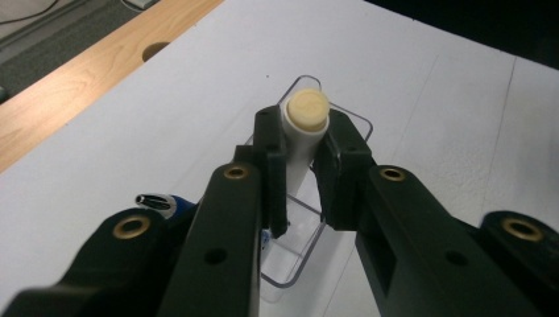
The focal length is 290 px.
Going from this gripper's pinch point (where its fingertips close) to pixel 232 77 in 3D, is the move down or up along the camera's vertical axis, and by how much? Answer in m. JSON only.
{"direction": "up", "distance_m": 0.090}

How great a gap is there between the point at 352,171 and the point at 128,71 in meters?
0.354

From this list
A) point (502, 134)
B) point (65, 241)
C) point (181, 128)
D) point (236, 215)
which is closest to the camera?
point (236, 215)

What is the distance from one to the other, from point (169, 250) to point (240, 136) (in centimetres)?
22.9

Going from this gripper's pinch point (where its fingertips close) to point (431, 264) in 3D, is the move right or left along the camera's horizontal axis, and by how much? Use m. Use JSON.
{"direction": "right", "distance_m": 0.024}

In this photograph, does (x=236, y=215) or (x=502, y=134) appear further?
(x=502, y=134)

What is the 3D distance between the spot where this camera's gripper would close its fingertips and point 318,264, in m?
0.157

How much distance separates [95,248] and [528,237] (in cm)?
9.2

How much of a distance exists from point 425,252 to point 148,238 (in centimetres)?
5.7

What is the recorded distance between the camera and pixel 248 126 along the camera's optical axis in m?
0.299

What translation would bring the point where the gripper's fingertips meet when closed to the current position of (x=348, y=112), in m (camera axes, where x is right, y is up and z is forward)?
(0.072, 0.046, 0.210)

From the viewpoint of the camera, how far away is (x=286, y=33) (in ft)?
1.249

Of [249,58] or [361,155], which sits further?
[249,58]

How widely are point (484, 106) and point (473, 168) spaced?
96 mm

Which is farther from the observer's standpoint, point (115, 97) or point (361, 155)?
point (115, 97)

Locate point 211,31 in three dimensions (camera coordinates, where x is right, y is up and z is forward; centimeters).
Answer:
(-8.9, 16.7, 37.2)

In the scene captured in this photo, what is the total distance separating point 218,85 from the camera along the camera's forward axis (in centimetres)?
32.6

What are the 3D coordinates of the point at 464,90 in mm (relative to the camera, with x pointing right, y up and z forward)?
(228, 84, 350)

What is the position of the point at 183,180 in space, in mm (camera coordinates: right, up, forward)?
(-88, -20, 263)

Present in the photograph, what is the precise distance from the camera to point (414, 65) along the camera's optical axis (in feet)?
1.203

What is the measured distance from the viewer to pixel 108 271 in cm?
5.3

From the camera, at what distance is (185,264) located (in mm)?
54

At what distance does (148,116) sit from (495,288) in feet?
1.012

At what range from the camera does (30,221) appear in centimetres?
23.4

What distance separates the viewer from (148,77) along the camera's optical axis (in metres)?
0.323

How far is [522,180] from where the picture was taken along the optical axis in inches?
11.39

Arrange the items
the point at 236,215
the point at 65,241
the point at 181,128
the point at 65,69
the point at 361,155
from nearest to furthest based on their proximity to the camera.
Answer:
the point at 236,215
the point at 361,155
the point at 65,241
the point at 181,128
the point at 65,69
